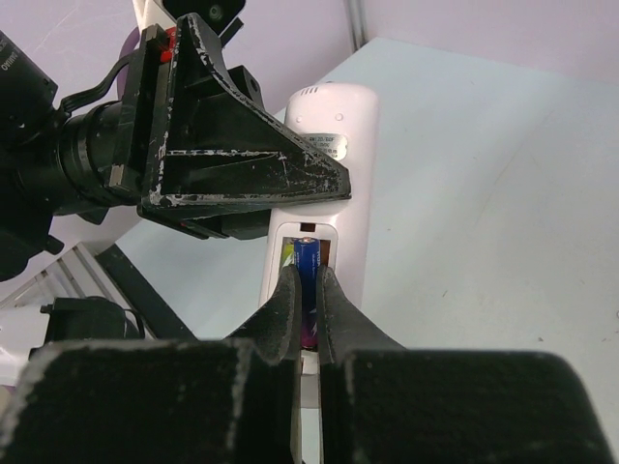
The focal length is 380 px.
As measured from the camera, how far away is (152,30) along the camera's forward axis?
181mm

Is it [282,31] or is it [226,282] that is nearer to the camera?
[226,282]

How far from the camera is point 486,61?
0.684m

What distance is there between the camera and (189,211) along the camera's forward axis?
163 mm

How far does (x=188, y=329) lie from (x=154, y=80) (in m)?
0.379

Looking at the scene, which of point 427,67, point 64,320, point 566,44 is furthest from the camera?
point 427,67

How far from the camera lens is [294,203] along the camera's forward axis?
0.154 metres

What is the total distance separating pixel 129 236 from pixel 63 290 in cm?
12.5

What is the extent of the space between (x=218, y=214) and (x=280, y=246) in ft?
0.100

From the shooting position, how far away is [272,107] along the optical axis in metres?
0.786

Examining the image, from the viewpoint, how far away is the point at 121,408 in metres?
0.031

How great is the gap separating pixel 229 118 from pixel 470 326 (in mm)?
350

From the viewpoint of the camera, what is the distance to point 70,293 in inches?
22.58

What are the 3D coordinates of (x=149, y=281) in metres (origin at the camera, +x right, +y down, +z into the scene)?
(-0.242, 0.070, 0.555)

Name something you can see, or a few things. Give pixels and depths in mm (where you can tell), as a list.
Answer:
- remote [343, 127]: 161 mm
- green battery [291, 253]
- purple battery [308, 262]: 142 mm

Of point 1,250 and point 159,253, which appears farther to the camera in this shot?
point 159,253

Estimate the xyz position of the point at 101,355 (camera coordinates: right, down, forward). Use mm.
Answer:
(-20, 11, 34)

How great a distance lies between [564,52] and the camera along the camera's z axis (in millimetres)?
576
